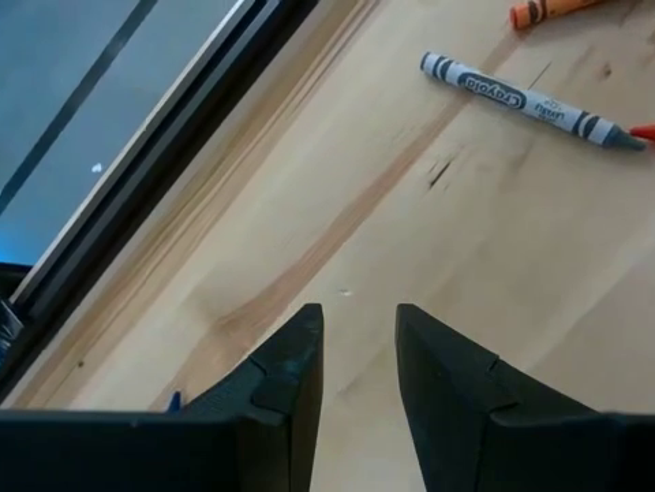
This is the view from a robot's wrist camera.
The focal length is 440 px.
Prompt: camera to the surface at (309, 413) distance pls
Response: Roughly 7.5 cm

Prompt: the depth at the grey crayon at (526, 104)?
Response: Roughly 17.6 cm

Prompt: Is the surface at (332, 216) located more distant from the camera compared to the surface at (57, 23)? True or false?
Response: False

